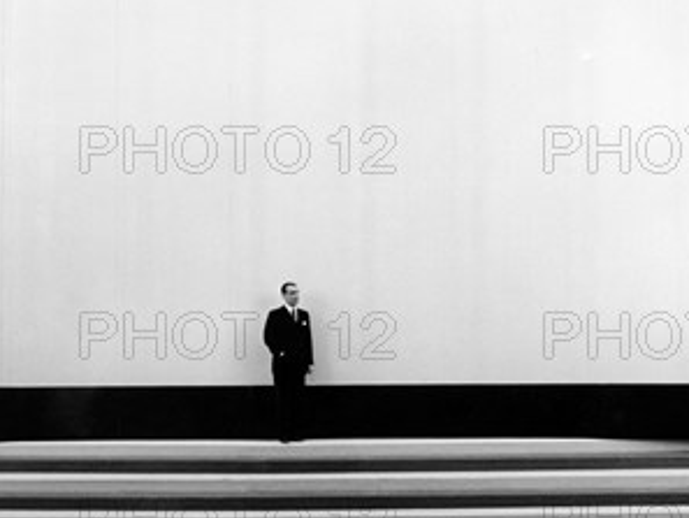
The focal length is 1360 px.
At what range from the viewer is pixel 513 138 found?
13.7m

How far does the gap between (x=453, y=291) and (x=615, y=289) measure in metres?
1.61

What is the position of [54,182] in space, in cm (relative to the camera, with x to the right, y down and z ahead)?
(-288, -76, 1337)

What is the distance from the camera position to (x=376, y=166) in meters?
13.7

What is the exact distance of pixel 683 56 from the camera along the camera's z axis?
13.6 m

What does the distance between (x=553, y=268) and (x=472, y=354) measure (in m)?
1.18

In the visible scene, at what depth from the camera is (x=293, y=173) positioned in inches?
535

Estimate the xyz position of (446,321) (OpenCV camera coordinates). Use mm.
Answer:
(1020, 626, 13638)

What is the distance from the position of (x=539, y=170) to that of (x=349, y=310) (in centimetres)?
237

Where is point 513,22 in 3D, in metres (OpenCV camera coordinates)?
(1.71, -2.39, 13.69)

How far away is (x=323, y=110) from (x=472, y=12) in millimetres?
1794

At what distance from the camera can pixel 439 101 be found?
13.7 meters

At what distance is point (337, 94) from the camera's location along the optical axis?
13650 mm

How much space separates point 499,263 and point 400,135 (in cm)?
163

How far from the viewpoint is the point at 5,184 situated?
13.3 meters

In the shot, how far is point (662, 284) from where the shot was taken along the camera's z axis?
1357 cm

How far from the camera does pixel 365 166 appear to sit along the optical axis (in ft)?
44.8

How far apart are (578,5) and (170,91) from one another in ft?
13.8
